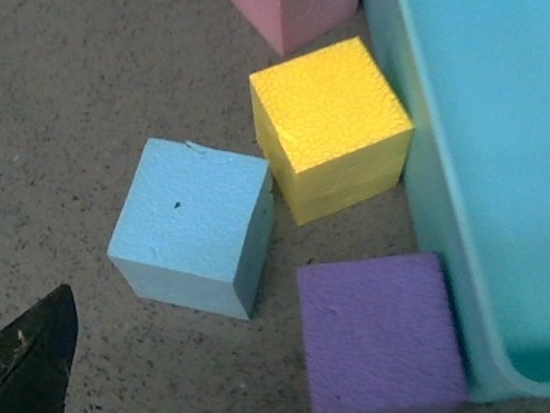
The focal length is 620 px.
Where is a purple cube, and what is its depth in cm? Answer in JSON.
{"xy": [381, 345], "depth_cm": 23.0}
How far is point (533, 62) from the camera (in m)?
0.36
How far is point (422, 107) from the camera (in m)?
0.24
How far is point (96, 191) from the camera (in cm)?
33.4
